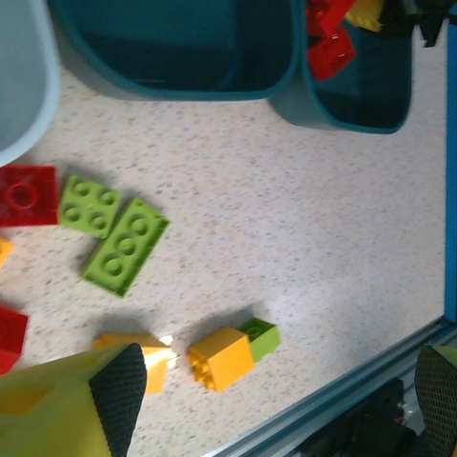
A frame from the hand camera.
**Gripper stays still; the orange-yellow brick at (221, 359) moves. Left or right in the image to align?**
right

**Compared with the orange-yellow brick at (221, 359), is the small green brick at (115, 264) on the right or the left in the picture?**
left

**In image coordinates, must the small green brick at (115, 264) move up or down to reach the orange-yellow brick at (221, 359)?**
down

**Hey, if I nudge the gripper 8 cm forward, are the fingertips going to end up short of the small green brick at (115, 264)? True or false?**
true

